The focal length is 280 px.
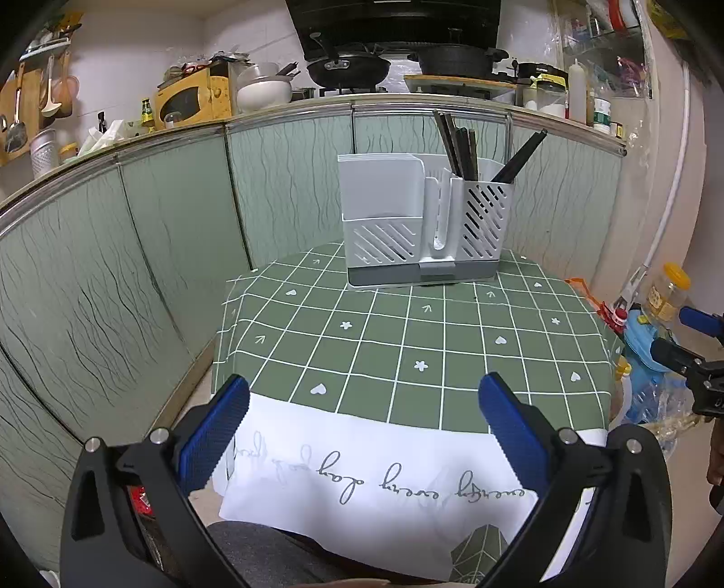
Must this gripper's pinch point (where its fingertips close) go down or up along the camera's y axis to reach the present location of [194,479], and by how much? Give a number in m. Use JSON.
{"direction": "down", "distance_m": 0.018}

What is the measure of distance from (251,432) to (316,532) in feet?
0.374

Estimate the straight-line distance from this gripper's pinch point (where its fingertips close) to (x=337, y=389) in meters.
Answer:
0.149

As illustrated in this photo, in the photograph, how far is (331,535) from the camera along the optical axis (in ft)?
0.504

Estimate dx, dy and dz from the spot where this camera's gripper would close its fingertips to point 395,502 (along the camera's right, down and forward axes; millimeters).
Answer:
(26, 122, 43)

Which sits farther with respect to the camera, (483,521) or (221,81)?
(221,81)

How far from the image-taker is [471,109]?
59.2 centimetres

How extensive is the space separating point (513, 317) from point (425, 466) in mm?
240

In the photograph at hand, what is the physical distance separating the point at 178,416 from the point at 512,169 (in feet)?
3.327

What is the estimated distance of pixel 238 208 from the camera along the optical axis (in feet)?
3.012

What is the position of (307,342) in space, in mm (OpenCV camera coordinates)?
(-66, 49, 324)

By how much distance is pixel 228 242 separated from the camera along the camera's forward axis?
90.2 cm

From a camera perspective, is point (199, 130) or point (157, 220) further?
point (199, 130)

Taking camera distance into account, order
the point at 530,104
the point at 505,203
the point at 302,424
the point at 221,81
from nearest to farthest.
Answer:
the point at 302,424, the point at 505,203, the point at 530,104, the point at 221,81

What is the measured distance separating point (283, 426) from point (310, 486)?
6.4cm

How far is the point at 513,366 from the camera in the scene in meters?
0.275

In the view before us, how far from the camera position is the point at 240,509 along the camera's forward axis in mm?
173

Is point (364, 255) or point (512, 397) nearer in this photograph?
point (512, 397)

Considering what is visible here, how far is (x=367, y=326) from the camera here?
1.121 ft

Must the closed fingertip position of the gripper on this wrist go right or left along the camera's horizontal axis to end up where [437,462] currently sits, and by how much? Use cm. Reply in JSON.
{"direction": "right", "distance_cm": 6.4}

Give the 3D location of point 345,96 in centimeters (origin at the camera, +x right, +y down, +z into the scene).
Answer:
(-4.7, -59.0, 64.3)

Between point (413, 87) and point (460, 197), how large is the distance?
83.7 centimetres

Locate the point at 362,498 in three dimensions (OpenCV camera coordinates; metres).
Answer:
(0.000, 0.154, 0.177)

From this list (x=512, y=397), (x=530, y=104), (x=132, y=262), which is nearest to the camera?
(x=512, y=397)

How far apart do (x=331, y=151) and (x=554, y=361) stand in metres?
0.778

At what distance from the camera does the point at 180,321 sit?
701mm

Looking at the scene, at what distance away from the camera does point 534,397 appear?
240 millimetres
